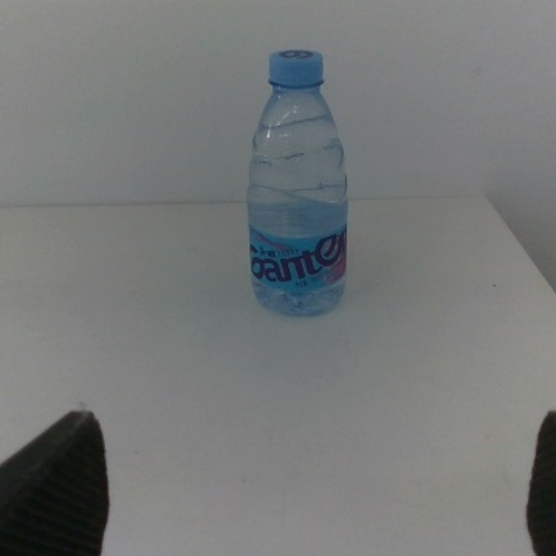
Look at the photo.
Along the tool axis, the bottle sits beyond the tool tip by 0.311 m.
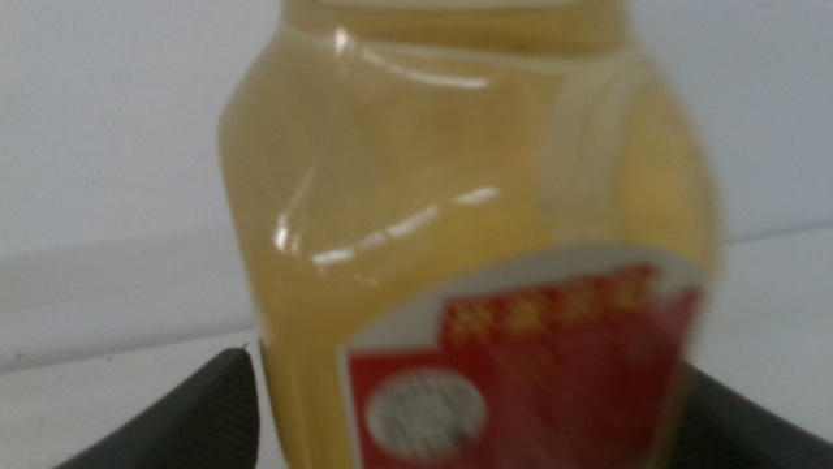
Along the tool axis, the bottle seen at (454, 235) sits beyond the tool tip by 0.146 m.
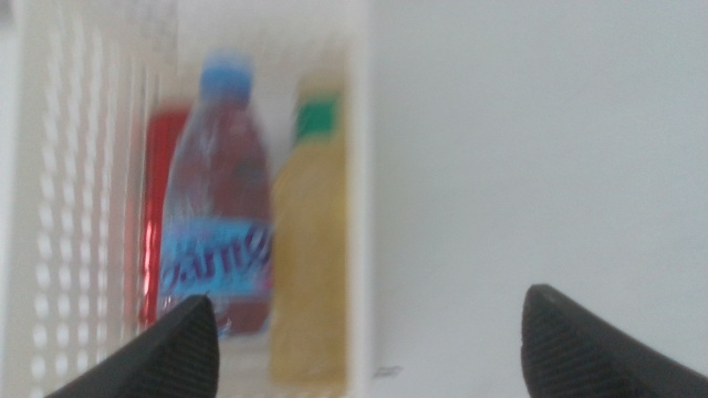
Along the tool axis, the yellow-liquid bottle seen at (311, 265) sits beyond the tool tip by 0.150 m.
